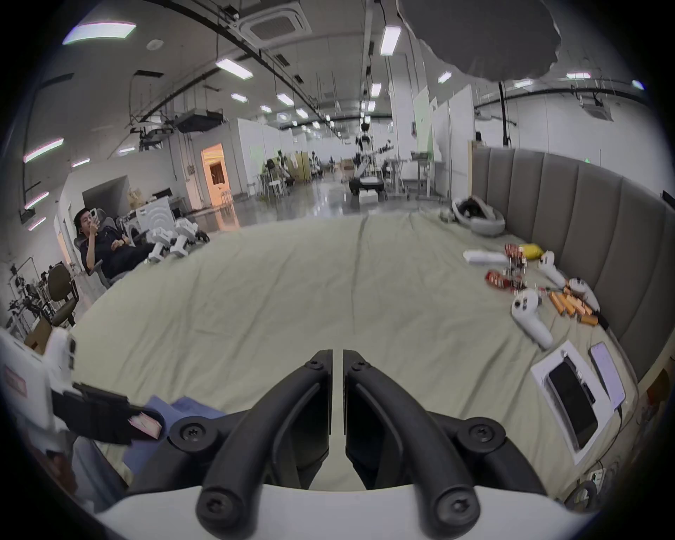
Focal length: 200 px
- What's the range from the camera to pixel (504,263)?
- About 1.5 ft.
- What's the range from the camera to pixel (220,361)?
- About 1.0 ft.
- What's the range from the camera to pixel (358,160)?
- About 13.0 ft.
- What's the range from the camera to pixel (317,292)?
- About 1.5 ft.
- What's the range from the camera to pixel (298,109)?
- About 18.6 ft.
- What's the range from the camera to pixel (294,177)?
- About 20.9 ft.
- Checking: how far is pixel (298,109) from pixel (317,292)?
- About 26.3 ft.
